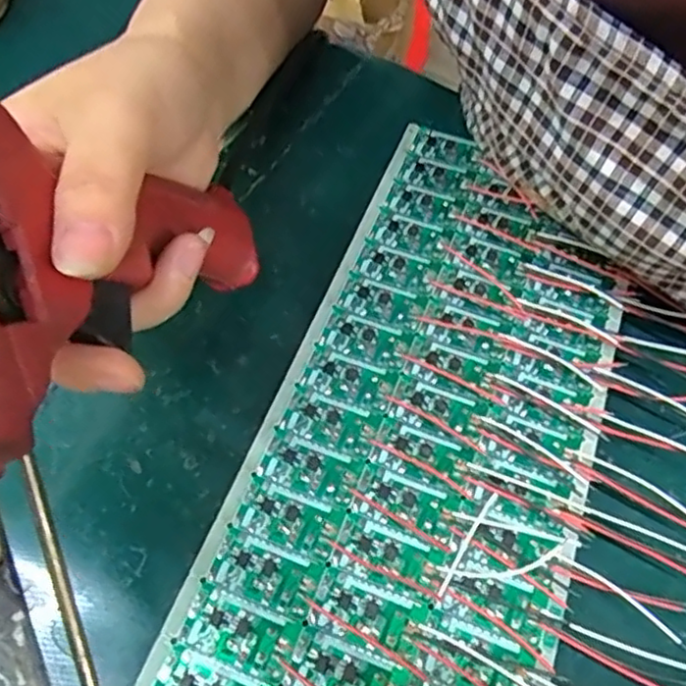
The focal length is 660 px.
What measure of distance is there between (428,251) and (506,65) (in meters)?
0.08

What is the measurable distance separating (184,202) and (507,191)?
0.15 meters

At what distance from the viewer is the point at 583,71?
215 mm

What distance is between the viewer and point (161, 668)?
19.7 centimetres

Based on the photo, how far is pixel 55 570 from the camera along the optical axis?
0.519ft

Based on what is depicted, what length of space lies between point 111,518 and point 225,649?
62mm

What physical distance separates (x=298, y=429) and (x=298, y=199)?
0.402 ft

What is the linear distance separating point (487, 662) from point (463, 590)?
2.2 cm

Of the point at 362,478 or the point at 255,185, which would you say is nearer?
the point at 362,478

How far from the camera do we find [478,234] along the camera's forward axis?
29.3 cm

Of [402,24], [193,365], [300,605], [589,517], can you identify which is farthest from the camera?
[402,24]

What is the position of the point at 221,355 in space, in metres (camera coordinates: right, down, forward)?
(-0.049, 0.006, 0.266)

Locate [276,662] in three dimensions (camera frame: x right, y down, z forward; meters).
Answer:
(-0.020, 0.097, 0.199)

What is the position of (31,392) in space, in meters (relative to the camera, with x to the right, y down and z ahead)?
(-0.071, 0.011, 0.150)

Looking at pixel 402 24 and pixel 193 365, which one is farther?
pixel 402 24

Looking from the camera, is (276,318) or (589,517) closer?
(589,517)

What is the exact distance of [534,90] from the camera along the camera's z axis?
0.24 metres

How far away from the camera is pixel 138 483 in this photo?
0.780 feet

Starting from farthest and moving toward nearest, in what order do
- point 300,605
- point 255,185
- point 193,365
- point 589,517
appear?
point 255,185, point 193,365, point 589,517, point 300,605

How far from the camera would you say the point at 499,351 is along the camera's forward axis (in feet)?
0.86

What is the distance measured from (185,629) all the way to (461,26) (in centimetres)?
23.0

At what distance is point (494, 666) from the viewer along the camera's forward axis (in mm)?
202

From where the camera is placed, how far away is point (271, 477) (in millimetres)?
230
